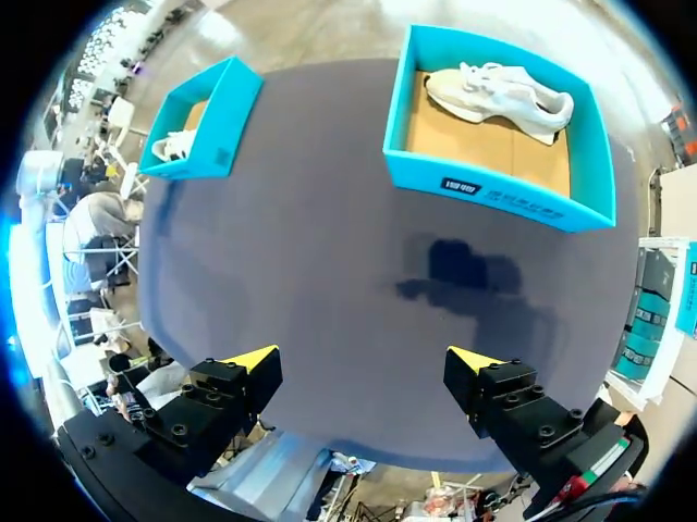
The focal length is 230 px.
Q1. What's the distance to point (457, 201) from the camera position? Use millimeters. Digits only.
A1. 364

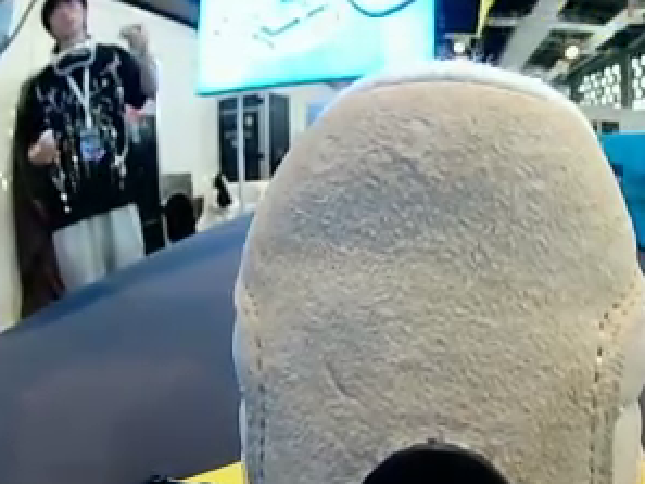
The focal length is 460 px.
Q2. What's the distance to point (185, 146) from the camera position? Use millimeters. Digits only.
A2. 4535

